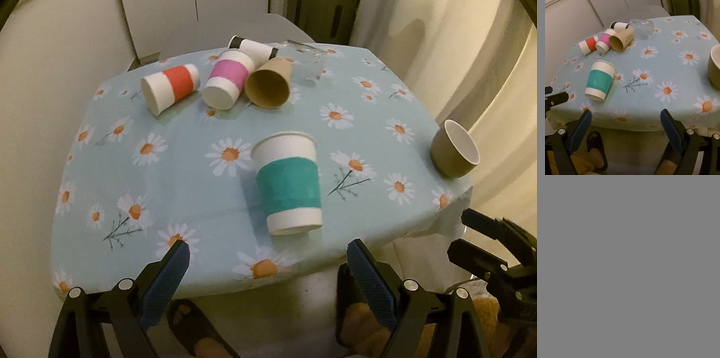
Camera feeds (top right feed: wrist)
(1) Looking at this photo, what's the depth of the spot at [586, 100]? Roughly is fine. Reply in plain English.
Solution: In this image, the depth of the spot at [586, 100] is roughly 29 centimeters.
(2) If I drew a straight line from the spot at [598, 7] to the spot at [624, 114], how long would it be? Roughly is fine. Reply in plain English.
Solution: Going straight from the spot at [598, 7] to the spot at [624, 114] covers 168 centimeters.
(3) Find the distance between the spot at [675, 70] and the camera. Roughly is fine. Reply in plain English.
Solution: Along the camera's viewing axis, the spot at [675, 70] is 25 centimeters out.
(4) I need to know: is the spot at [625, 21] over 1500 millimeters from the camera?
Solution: no
